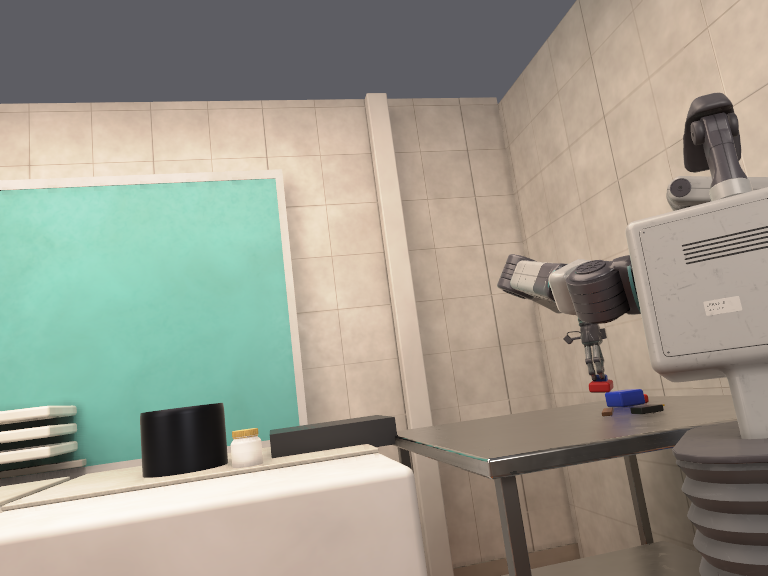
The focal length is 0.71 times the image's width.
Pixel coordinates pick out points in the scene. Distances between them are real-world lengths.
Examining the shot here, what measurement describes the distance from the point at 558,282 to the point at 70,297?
2390 millimetres

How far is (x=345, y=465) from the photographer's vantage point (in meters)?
1.475

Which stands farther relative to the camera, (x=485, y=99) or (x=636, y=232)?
(x=485, y=99)

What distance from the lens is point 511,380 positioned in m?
3.104

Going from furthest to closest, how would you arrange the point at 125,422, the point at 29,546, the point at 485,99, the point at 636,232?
the point at 485,99, the point at 125,422, the point at 29,546, the point at 636,232

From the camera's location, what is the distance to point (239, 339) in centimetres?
274.9

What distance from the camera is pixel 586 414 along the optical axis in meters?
1.704

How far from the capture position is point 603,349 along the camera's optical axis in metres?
2.594

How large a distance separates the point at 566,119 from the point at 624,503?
1.853 m

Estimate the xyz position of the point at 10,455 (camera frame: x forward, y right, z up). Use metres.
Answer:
(2.169, -1.474, -0.661)

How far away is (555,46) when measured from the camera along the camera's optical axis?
9.072 ft

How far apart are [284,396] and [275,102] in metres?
1.669

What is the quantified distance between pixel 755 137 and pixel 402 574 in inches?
65.11

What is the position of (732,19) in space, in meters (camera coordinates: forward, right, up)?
(1.763, 1.118, 0.861)

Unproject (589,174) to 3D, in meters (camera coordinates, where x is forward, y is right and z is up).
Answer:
(2.581, 0.965, 0.533)

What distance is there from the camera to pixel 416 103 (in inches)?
131.63

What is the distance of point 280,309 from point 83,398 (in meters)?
0.992

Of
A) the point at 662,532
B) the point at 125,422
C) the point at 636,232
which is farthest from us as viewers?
the point at 125,422

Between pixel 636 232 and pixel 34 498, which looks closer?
pixel 636 232

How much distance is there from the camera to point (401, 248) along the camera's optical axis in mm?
2967

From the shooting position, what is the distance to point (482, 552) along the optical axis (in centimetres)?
288.1

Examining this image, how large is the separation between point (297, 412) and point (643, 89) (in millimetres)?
2102

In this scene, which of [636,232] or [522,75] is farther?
[522,75]
